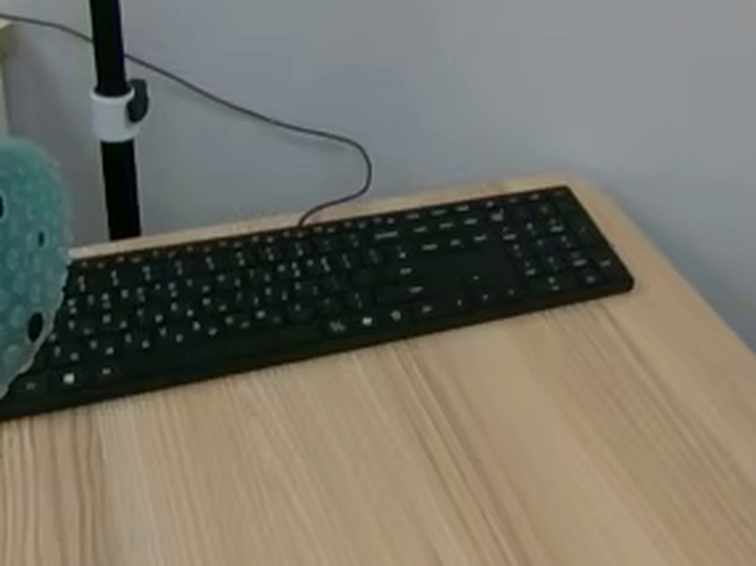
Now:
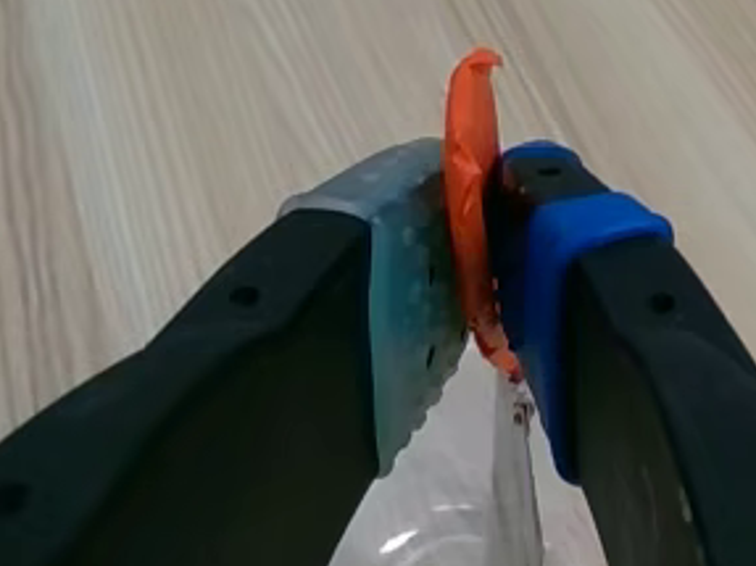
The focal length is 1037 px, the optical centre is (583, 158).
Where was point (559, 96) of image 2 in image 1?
[525, 551]
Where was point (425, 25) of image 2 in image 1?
[418, 491]
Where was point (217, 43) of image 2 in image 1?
[256, 512]
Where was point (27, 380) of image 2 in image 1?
out of view
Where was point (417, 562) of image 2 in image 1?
out of view
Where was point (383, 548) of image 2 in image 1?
out of view
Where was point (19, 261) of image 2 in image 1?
out of view
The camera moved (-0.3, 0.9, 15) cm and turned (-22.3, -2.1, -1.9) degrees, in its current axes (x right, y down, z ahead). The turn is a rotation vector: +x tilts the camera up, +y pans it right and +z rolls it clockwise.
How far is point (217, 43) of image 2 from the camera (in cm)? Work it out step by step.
Match in image 1: (256, 512)
Lens distortion: small
Corrected for the turn = (256, 512) rotated by (22.3, 2.1, 1.9) degrees = (309, 84)
Parallax in x = 309 - 217 = 92 px
Pixels from centre = 309 - 583 = -274 px
Depth = (focal length · move right - pixels from centre · move ahead) / parallax = (1037 · (-0.3) - (-274) · 15) / 92 = (-311.1 - (-4110)) / 92 = 3798.9 / 92 = 41.3 cm
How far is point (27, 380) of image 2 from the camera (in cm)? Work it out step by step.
Match in image 1: out of view, so can't triangulate
Estimated depth ≈ 32.0 cm
